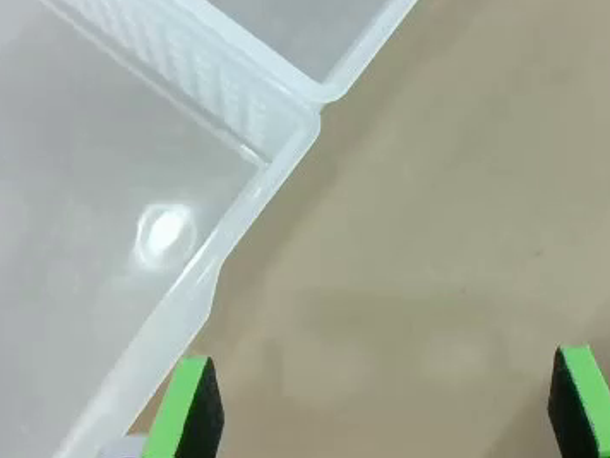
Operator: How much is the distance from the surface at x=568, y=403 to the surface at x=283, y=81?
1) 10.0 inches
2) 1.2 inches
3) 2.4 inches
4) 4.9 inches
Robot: 4
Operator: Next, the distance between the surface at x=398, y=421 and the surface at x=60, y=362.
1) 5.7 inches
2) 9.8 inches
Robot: 1
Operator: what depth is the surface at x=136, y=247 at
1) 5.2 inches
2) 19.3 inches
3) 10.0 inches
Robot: 3
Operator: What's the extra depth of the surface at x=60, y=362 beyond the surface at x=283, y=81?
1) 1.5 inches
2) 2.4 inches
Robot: 2
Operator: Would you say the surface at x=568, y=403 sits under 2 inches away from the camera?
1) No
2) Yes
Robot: 1
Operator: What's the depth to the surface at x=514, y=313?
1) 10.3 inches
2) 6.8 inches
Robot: 1
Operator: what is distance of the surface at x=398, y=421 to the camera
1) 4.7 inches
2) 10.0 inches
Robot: 2
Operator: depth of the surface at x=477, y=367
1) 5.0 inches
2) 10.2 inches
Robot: 2
